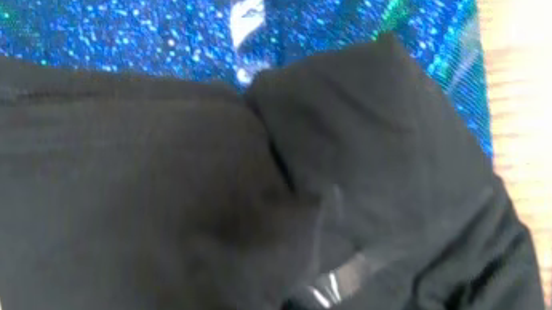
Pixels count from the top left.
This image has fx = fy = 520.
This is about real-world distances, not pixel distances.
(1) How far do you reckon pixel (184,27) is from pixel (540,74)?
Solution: 18.3 centimeters
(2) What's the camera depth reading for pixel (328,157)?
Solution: 18.1 centimeters
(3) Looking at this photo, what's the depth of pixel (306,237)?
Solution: 18.4 centimeters
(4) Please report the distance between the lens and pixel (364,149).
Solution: 17.8 centimeters
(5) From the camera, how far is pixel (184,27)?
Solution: 19.7 centimeters
